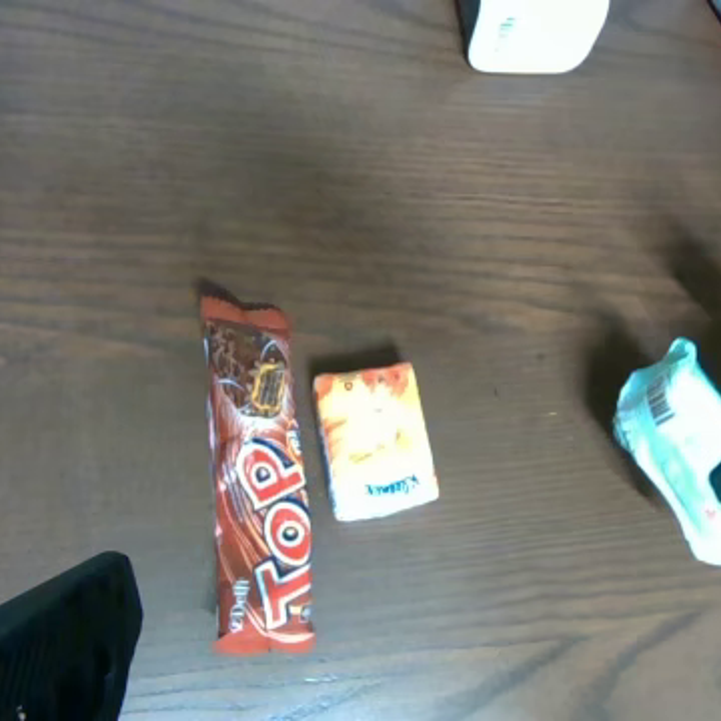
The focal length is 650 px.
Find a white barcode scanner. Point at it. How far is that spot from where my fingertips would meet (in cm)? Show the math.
Where the fingertips would meet: at (444, 592), depth ≈ 9.5 cm
White barcode scanner: at (527, 37), depth ≈ 42.2 cm
Ahead = object depth − fingertip depth = 42.2 − 9.5 = 32.7 cm
Right of the fingertips ≈ 5.1 cm
Down from the fingertips ≈ -24.5 cm
Total distance = √(ahead² + right² + down²) = √(32.7² + 5.1² + (-24.5)²) = 41.2 cm
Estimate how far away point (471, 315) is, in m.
0.398
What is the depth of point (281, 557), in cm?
31.5
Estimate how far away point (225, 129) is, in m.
0.386
